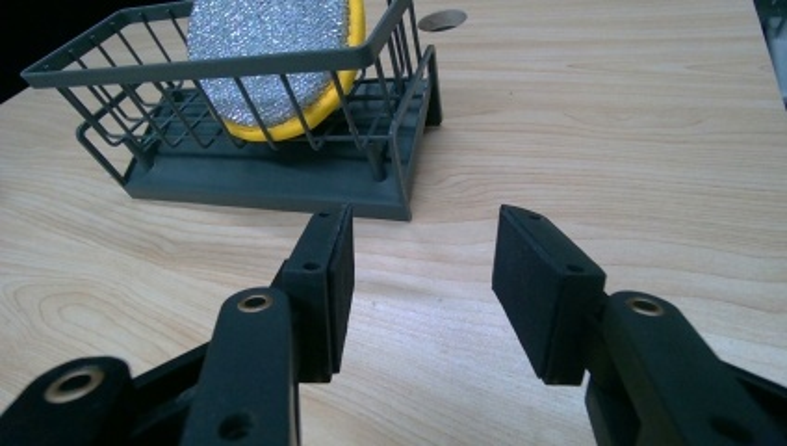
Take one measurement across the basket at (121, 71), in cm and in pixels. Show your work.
Physical span ≈ 24.2 cm
Edges: (79, 113), (441, 110)
Apparent span = √((441 - 79)² + (113 - 110)²) = 362 px
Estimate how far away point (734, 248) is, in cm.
18.3
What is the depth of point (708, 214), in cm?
19.7
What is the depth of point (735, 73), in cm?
26.0
